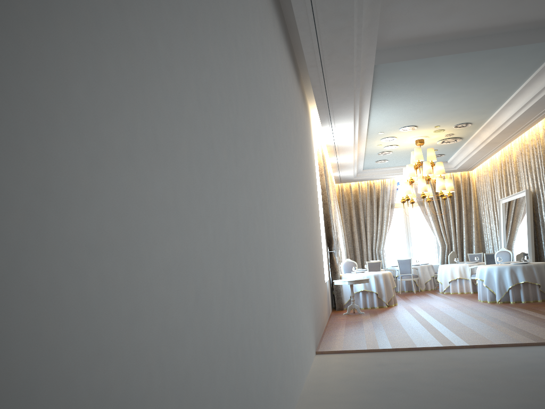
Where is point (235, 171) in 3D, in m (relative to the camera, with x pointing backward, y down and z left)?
(-2.75, -0.19, 0.22)

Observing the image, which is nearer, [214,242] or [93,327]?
[93,327]

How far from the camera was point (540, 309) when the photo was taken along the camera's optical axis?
912 centimetres

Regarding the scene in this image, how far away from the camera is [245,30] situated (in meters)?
3.45

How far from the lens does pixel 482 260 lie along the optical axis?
55.7ft

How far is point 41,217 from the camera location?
98 centimetres

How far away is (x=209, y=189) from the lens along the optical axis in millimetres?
2194

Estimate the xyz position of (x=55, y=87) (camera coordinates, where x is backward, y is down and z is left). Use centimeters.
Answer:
(-107, -26, 49)

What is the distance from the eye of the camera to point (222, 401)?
209cm

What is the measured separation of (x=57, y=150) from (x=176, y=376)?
91 cm

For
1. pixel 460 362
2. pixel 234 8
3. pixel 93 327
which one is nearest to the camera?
pixel 93 327

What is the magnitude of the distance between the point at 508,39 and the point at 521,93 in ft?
8.24

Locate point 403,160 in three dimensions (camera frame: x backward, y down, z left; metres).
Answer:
(-15.59, -1.47, -4.33)

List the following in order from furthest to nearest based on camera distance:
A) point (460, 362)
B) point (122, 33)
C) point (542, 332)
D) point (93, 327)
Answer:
point (542, 332) → point (460, 362) → point (122, 33) → point (93, 327)

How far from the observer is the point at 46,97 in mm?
1031

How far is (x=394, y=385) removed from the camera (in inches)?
185

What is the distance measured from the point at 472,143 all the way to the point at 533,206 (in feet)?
8.46

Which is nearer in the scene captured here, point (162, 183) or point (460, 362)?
point (162, 183)

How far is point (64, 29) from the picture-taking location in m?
1.13

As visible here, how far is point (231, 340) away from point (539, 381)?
3631 mm

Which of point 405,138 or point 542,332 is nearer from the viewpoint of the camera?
point 542,332

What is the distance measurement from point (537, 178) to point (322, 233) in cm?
554

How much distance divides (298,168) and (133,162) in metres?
5.17
